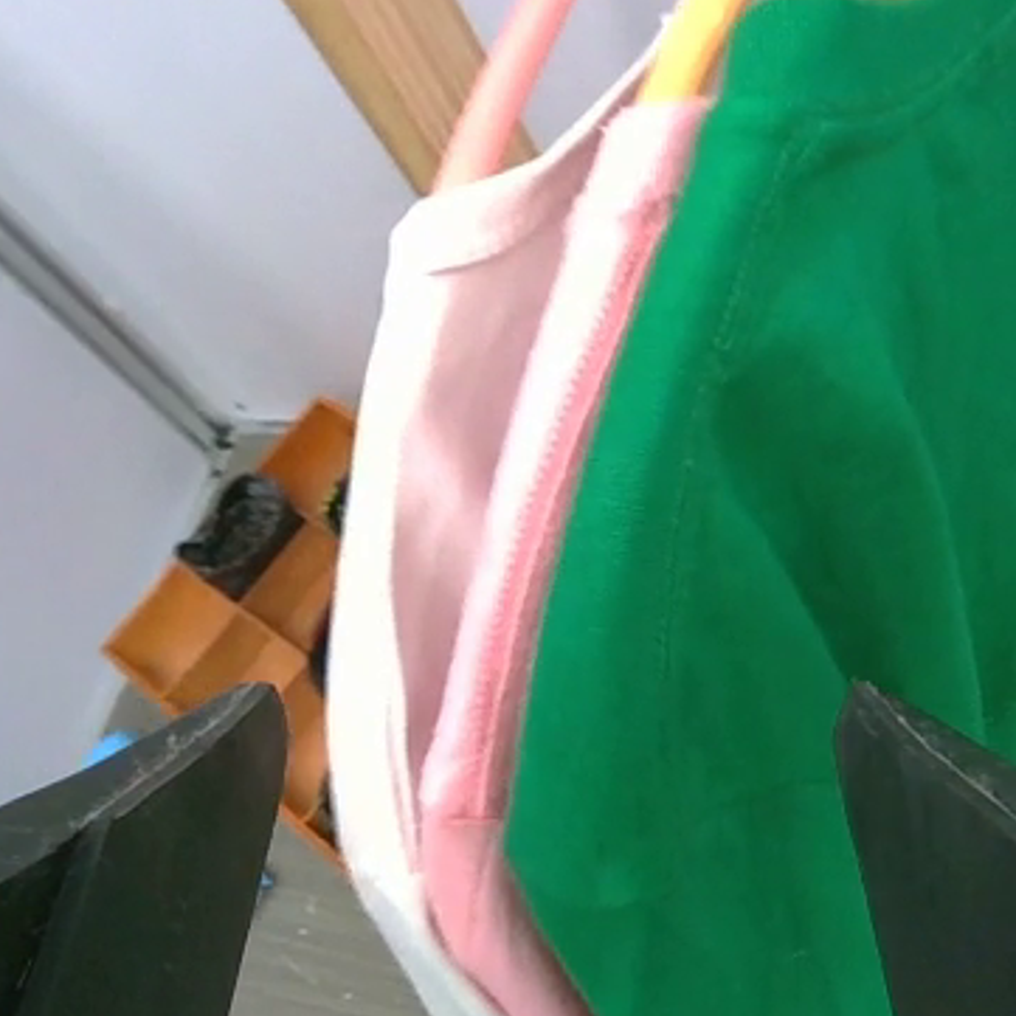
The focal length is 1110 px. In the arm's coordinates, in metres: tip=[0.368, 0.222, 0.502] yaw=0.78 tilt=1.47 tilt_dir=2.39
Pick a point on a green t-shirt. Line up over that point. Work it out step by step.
Green t-shirt: pixel (871, 598)
Going straight down, the gripper lands at: (652, 825)
Error right in the image ≈ 0.039 m
Error up in the image ≈ 0.065 m
Image right, in the arm's axes = (cos(yaw), sin(yaw)) = (cos(0.78), sin(0.78)) = (0.711, 0.703)
Image up, in the arm's axes = (-sin(yaw), cos(yaw)) = (-0.703, 0.711)
Move = error right × image right + error up × image up = 0.039 × (0.711, 0.703) + 0.065 × (-0.703, 0.711) = (-0.018, 0.074) m
Target = tip + move = (0.368, 0.222) + (-0.018, 0.074) = (0.350, 0.296) m
Distance to move = √((-0.018)² + 0.074²) = 0.076 m
Already lined up (within 0.02 m)? 0.076 ≥ 0.02, so no
